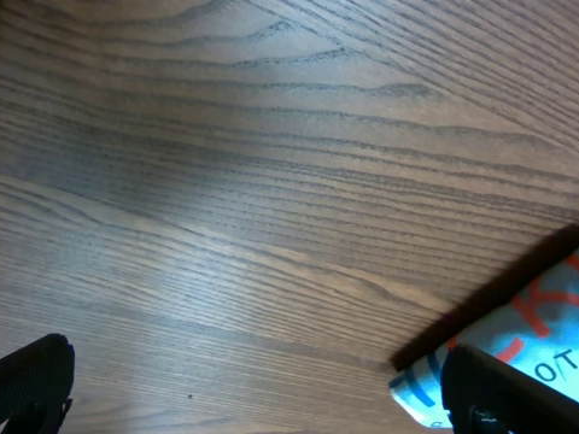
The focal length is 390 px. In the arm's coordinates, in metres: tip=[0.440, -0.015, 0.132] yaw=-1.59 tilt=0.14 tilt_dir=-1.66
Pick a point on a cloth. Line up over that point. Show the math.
Cloth: at (566, 333)
Where the gripper would land: (225, 167)
Offset right in the picture ≈ 0.217 m
Offset up in the picture ≈ -0.106 m
Picture right, in the arm's axes = (cos(yaw), sin(yaw)) = (cos(-1.59), sin(-1.59)) = (-0.019, -1.000)
Picture up, in the arm's axes = (-sin(yaw), cos(yaw)) = (1.000, -0.019)
Move = offset right × picture right + offset up × picture up = 0.217 × (-0.019, -1.000) + (-0.106) × (1.000, -0.019) = (-0.110, -0.215) m
Target = tip + move = (0.440, -0.015) + (-0.110, -0.215) = (0.330, -0.230) m
Distance to move = √((-0.110)² + (-0.215)²) = 0.242 m
Already lined up (within 0.02 m)? 0.242 ≥ 0.02, so no
